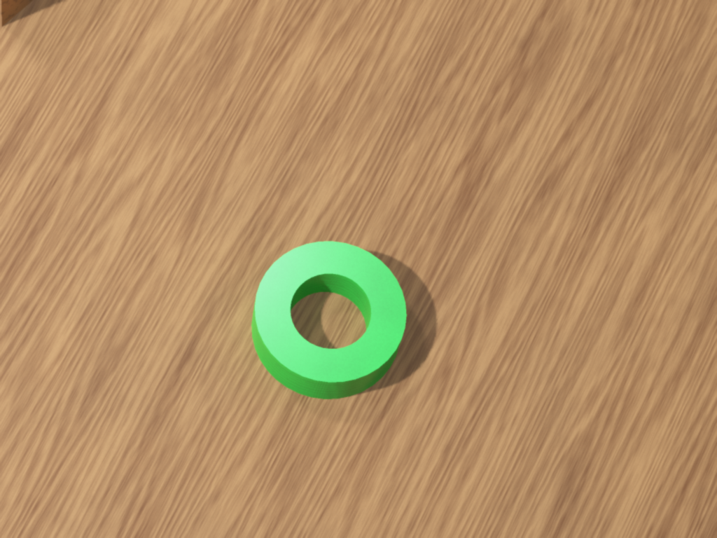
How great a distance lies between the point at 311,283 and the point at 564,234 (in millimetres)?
110

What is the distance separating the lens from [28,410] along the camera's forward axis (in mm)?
1127

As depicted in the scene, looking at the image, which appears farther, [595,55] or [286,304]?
[595,55]

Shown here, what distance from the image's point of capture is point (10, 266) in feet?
3.77

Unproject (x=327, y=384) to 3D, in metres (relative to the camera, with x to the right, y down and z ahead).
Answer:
(-0.012, 0.045, 1.126)

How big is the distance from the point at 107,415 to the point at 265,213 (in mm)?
108

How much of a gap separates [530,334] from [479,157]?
80 millimetres

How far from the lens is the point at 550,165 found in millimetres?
1192

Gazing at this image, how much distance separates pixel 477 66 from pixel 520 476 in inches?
7.08

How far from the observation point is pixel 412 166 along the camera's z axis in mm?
1186

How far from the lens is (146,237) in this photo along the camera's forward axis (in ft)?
3.81

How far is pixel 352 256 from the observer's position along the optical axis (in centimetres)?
114.6

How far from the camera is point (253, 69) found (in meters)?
1.20

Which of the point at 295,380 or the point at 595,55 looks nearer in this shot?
the point at 295,380

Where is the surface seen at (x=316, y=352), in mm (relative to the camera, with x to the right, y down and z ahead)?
(-16, 32, 1129)

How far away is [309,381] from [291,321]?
0.03m

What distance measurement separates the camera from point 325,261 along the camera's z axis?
1144mm

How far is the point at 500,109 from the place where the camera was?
3.937 ft

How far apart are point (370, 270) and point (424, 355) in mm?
41

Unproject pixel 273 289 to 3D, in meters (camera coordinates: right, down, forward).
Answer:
(-0.033, 0.008, 1.137)
